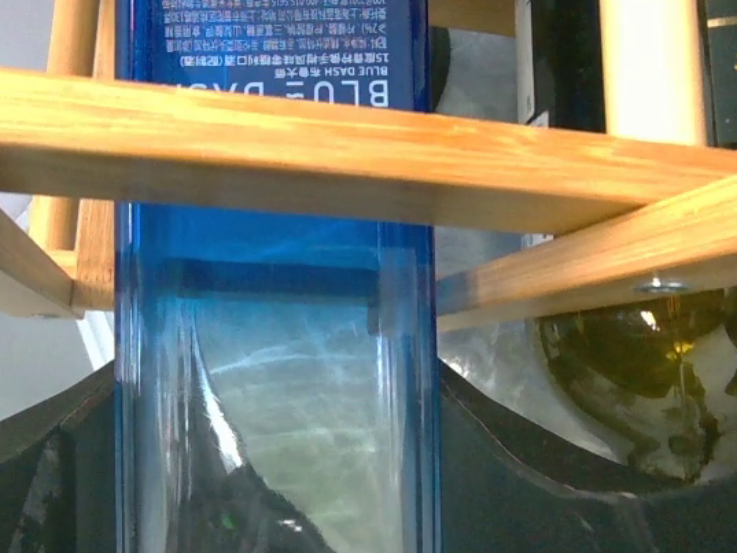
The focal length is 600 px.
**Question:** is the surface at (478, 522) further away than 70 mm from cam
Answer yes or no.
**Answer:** yes

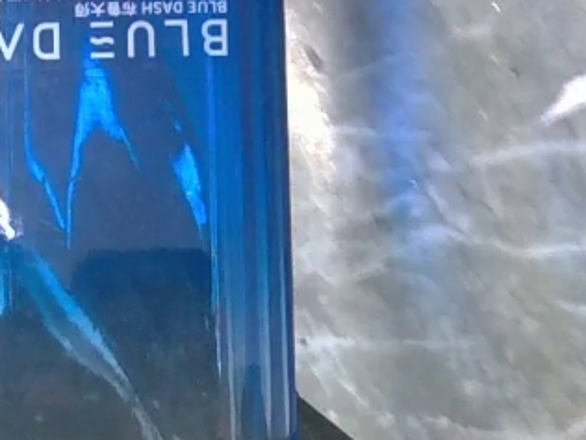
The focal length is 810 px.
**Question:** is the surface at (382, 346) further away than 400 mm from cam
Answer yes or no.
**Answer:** no

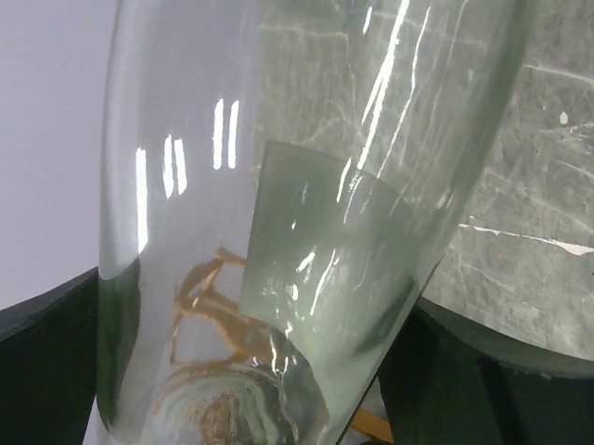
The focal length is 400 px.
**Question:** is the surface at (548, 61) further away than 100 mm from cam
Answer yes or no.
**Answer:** yes

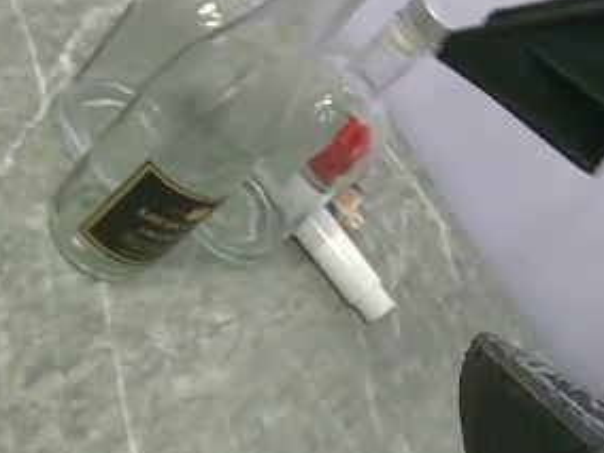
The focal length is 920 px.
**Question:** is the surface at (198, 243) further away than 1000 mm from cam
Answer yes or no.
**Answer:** no

